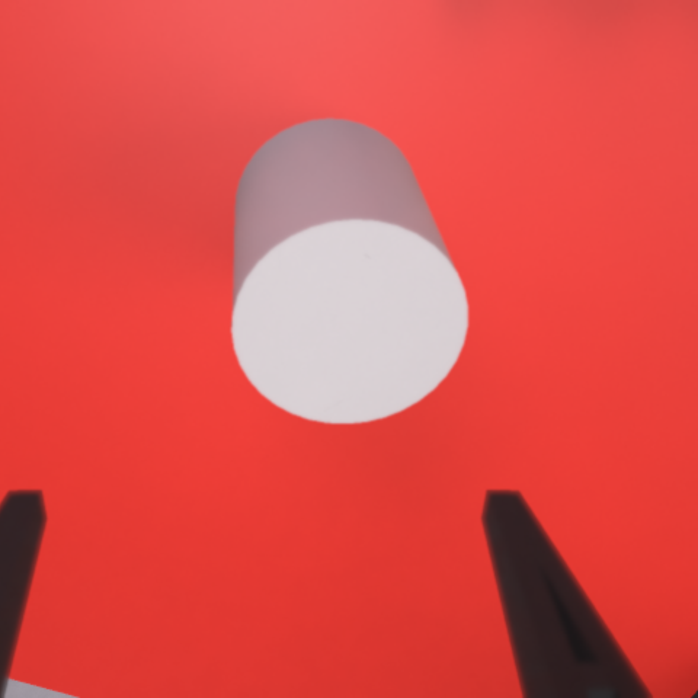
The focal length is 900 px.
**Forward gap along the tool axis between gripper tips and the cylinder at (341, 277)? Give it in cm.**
Something like 5.6 cm.

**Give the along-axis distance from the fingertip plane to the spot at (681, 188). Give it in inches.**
4.3 in along the approach axis.

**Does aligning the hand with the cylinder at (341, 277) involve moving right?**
Yes

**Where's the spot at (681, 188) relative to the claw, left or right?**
Right!

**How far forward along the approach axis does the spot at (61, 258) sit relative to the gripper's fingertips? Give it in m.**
0.107 m forward.

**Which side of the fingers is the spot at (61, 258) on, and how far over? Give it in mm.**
I'd say 47 mm left.

